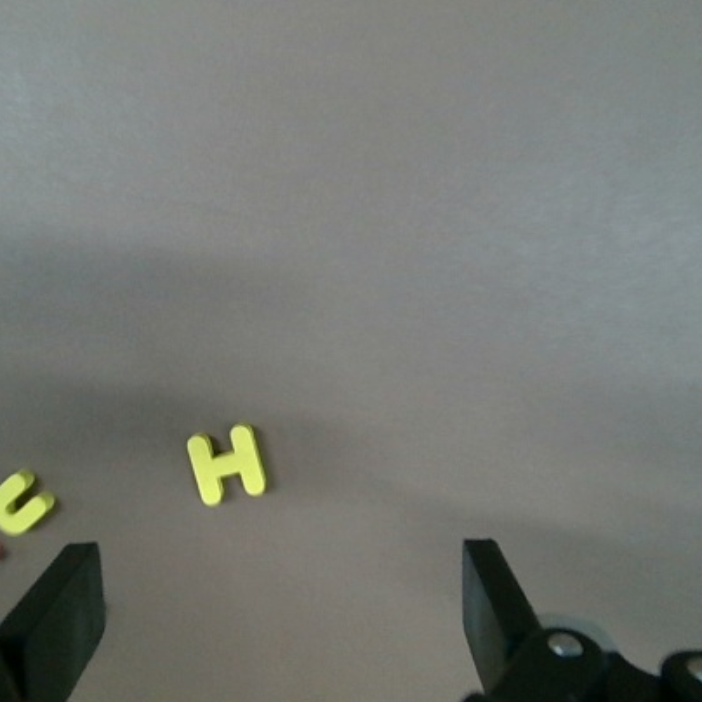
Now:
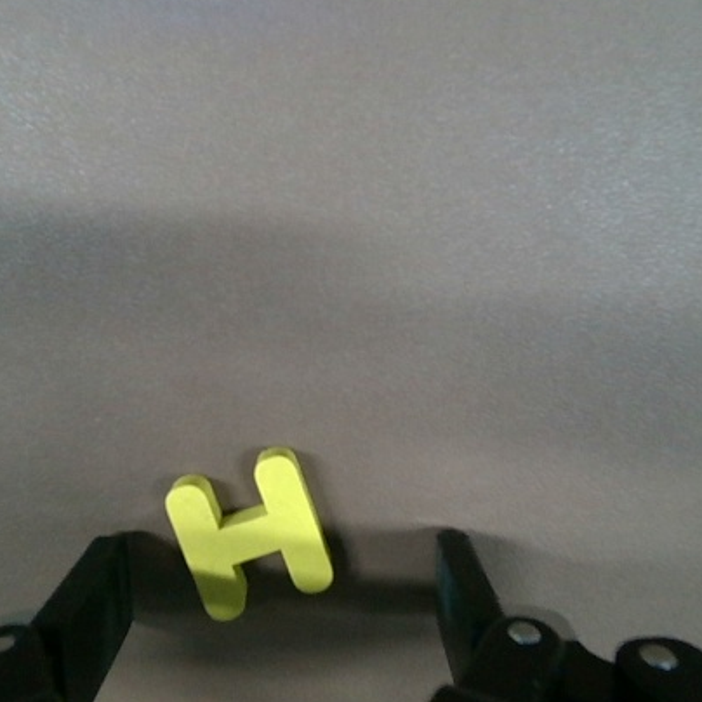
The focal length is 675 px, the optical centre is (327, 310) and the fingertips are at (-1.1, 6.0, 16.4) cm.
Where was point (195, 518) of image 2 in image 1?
[200, 453]
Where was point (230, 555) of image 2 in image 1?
[215, 472]
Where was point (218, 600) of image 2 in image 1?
[208, 494]
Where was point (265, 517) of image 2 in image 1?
[233, 455]
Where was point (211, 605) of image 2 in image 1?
[204, 496]
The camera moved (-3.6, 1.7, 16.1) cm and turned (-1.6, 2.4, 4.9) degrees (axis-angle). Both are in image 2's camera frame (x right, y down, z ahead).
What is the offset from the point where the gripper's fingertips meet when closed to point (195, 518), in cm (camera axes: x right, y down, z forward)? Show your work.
In image 1: (200, 453)
Lens distortion: small
With the camera's turn undone = (200, 453) rotated by (1.6, -2.4, -4.9) degrees = (183, 446)
Shift in y = 446 - 518 = -72 px
Pixels from centre = 446 - 310 = 136 px
Depth = (focal length * move down - pixels from centre * move ahead) / shift = (675 * 1.7 - 136 * 16.1) / (-72) = (1147.5 - 2189.6) / (-72) = -1042.1 / (-72) = 14.5 cm
Right of the camera = (x - centre x) * depth / focal length = (195 - 327) * 14.5 / 675 = -2.8 cm
Down from the camera = (y - centre y) * depth / focal length = (518 - 310) * 14.5 / 675 = 4.5 cm
Offset = (right, down, depth) - fingertips = (-2.8, 4.5, 14.5) - (-1.1, 6.0, 16.4) = (-1.7, -1.5, -1.9) cm
If I closed now, would that point be between the fingertips? maybe
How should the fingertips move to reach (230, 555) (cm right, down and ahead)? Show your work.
In image 1: (215, 472)
Lens distortion: small
With the camera's turn undone = (215, 472) rotated by (1.6, -2.4, -4.9) degrees = (200, 463)
Shift in y = 463 - 555 = -92 px
Pixels from centre = 463 - 310 = 153 px
Depth = (focal length * move down - pixels from centre * move ahead) / shift = (675 * 1.7 - 153 * 16.1) / (-92) = (1147.5 - 2463.3) / (-92) = -1315.8 / (-92) = 14.3 cm
Right of the camera = (x - centre x) * depth / focal length = (230 - 327) * 14.3 / 675 = -2.1 cm
Down from the camera = (y - centre y) * depth / focal length = (555 - 310) * 14.3 / 675 = 5.2 cm
Offset = (right, down, depth) - fingertips = (-2.1, 5.2, 14.3) - (-1.1, 6.0, 16.4) = (-1.0, -0.8, -2.1) cm
If I closed now, would that point be between the fingertips? maybe
